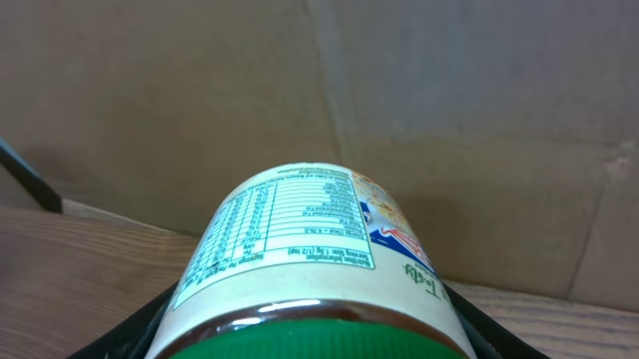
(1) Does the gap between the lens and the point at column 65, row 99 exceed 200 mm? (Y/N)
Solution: Y
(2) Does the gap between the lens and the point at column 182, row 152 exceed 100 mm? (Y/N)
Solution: Y
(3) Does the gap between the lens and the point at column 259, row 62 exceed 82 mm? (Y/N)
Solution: Y
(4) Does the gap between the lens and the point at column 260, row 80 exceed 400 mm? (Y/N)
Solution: N
